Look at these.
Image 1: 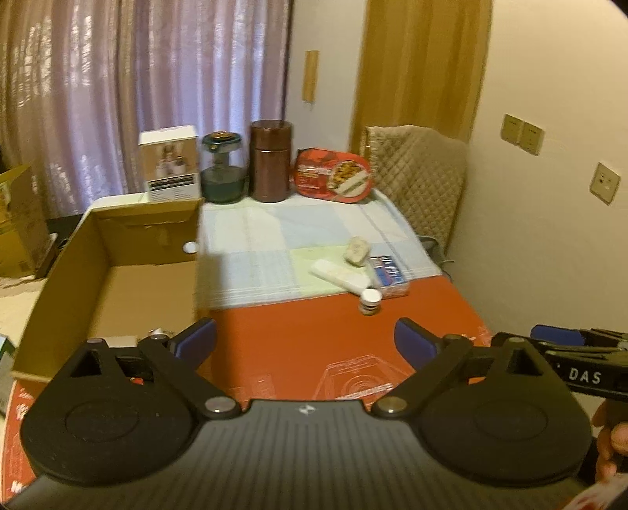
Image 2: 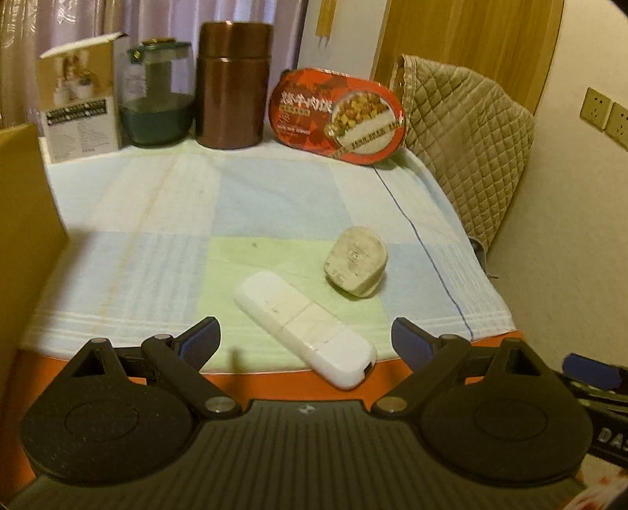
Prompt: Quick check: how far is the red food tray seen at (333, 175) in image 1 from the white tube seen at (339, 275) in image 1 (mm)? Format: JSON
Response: {"value_mm": 323}

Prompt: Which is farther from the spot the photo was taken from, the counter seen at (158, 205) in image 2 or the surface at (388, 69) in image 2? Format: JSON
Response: {"value": "surface at (388, 69) in image 2"}

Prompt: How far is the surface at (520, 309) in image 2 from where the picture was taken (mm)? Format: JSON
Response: {"value_mm": 650}

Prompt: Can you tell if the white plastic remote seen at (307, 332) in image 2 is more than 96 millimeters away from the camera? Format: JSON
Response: {"value": true}

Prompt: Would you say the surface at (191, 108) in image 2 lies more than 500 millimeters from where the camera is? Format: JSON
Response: {"value": false}

